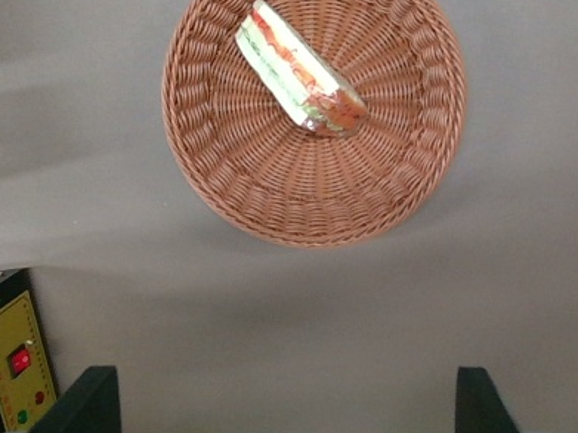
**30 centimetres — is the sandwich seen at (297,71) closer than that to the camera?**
no

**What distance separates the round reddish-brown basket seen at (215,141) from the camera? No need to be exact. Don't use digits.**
sixty-one centimetres

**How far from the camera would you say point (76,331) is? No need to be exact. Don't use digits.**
sixty-nine centimetres

